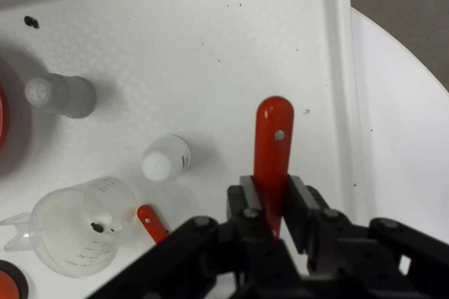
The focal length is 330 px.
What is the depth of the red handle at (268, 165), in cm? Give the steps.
True size: about 1.6 cm
Opposite edges: (254, 164), (287, 167)
Size in pixels = sqrt((287 - 254)^2 + (167 - 164)^2) = 33 px
Depth = focal length * true size / size in pixels = 330 * 1.6 / 33 = 16.0 cm
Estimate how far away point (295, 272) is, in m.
0.091
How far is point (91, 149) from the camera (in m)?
0.369
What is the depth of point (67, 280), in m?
0.398
